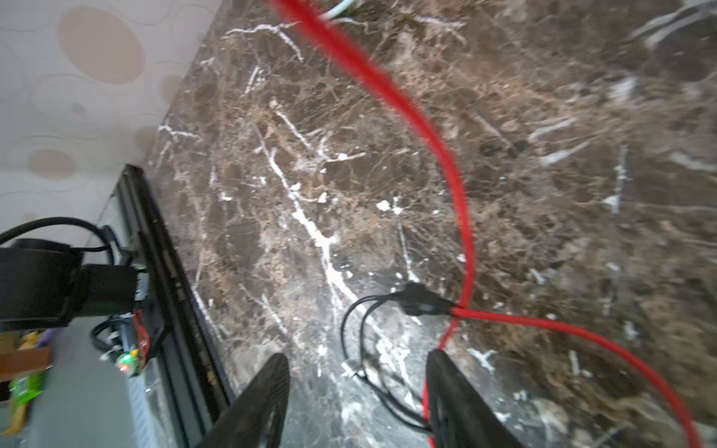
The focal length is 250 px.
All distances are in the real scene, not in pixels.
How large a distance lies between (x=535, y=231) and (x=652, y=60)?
0.10 m

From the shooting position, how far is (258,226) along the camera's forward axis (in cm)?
26.9

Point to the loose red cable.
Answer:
(461,202)

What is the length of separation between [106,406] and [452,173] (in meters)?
0.53

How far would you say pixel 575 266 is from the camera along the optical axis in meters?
0.13

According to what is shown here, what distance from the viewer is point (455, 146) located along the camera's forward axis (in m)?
0.18

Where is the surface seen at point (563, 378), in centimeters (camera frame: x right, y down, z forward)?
(10.2, 7.3, 12.5)

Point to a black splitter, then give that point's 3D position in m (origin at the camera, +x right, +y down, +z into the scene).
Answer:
(421,300), at (0.042, 0.050, 0.167)

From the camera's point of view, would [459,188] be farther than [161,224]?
No

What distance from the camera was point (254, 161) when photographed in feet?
0.97

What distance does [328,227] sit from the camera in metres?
0.22

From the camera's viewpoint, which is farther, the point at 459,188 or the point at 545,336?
the point at 459,188

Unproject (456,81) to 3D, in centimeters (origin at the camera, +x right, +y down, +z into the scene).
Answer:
(7.3, -9.7, 18.7)

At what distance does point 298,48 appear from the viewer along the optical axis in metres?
0.30

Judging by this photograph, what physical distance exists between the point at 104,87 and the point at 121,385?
1.548ft

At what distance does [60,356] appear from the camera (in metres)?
0.49

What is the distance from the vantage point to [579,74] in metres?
0.15

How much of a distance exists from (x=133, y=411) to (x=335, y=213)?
0.36 metres

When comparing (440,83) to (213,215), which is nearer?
(440,83)
